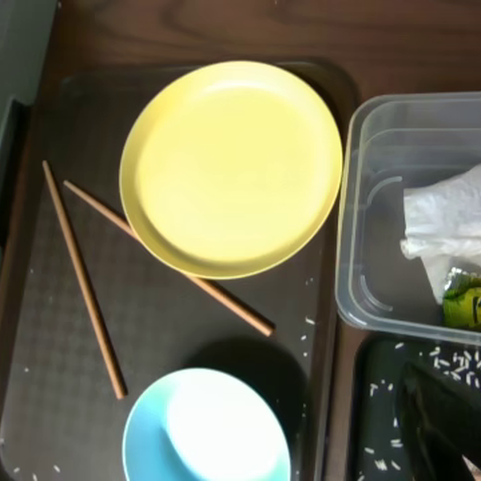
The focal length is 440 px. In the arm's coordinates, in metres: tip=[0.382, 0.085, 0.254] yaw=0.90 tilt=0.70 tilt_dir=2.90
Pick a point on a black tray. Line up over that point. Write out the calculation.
Black tray: pixel (54, 429)
Where the gripper would land: (288, 346)
Error right in the picture ≈ -0.208 m
Error up in the picture ≈ -0.077 m
Picture right, in the arm's axes = (cos(yaw), sin(yaw)) = (cos(0.90), sin(0.90)) = (0.622, 0.783)
Picture up, in the arm's axes = (-sin(yaw), cos(yaw)) = (-0.783, 0.622)
Move = error right * picture right + error up * picture up = -0.208 * (0.622, 0.783) + (-0.077) * (-0.783, 0.622) = (-0.069, -0.211) m
Target = tip + move = (0.382, 0.085) + (-0.069, -0.211) = (0.313, -0.126) m
Length of the move = sqrt((-0.069)^2 + (-0.211)^2) = 0.222 m
Lined up before the move (within 0.02 m)? 0.222 >= 0.02, so no
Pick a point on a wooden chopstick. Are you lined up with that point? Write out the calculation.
Wooden chopstick: pixel (209, 287)
Where the gripper would land: (288, 346)
Error right in the picture ≈ -0.062 m
Error up in the picture ≈ 0.046 m
Picture right, in the arm's axes = (cos(yaw), sin(yaw)) = (cos(0.90), sin(0.90)) = (0.622, 0.783)
Picture up, in the arm's axes = (-sin(yaw), cos(yaw)) = (-0.783, 0.622)
Move = error right * picture right + error up * picture up = -0.062 * (0.622, 0.783) + 0.046 * (-0.783, 0.622) = (-0.075, -0.020) m
Target = tip + move = (0.382, 0.085) + (-0.075, -0.020) = (0.307, 0.065) m
Length of the move = sqrt((-0.075)^2 + (-0.020)^2) = 0.078 m
Lined up (within 0.02 m)? 0.078 >= 0.02, so no
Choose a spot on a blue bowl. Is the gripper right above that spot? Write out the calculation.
Blue bowl: pixel (202, 432)
Where the gripper would land: (288, 346)
Error right in the picture ≈ -0.069 m
Error up in the picture ≈ -0.068 m
Picture right, in the arm's axes = (cos(yaw), sin(yaw)) = (cos(0.90), sin(0.90)) = (0.622, 0.783)
Picture up, in the arm's axes = (-sin(yaw), cos(yaw)) = (-0.783, 0.622)
Move = error right * picture right + error up * picture up = -0.069 * (0.622, 0.783) + (-0.068) * (-0.783, 0.622) = (0.010, -0.096) m
Target = tip + move = (0.382, 0.085) + (0.010, -0.096) = (0.392, -0.011) m
Length of the move = sqrt(0.010^2 + (-0.096)^2) = 0.097 m
Lined up (within 0.02 m)? 0.097 >= 0.02, so no
